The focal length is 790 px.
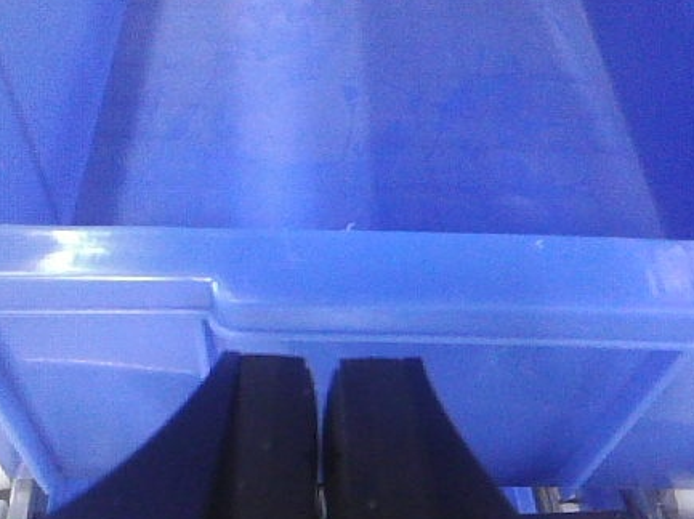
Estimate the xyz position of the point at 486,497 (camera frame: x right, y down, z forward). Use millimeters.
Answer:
(15, 25, 88)

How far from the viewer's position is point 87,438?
276 millimetres

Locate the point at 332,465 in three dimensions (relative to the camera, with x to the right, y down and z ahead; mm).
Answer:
(-2, 24, 95)

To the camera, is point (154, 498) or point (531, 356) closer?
point (154, 498)

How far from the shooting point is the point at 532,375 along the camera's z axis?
0.241 m

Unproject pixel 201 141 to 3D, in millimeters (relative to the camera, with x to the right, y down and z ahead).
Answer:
(-82, -66, 437)

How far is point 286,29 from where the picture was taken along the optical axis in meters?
0.501

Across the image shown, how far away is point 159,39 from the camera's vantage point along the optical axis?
1.593 feet

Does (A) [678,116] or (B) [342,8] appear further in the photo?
(B) [342,8]

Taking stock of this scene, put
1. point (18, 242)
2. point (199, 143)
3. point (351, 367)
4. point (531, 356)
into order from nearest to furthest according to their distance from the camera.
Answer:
point (351, 367), point (18, 242), point (531, 356), point (199, 143)

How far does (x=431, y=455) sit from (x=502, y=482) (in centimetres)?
24.0

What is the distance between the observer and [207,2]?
20.11 inches

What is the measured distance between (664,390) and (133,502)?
0.706 feet

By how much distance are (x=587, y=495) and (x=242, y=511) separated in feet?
0.873

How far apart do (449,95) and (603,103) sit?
91 millimetres

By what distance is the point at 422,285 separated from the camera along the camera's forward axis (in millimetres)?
188

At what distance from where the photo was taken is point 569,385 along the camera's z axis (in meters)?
0.248

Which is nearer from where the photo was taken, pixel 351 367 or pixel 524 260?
pixel 351 367

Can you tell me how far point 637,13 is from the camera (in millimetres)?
461

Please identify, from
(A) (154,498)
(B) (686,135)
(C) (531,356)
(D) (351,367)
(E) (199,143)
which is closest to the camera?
(A) (154,498)

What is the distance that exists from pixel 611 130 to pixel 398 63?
0.132 meters

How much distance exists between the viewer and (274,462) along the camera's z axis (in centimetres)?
9.3

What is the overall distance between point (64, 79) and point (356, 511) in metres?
0.350
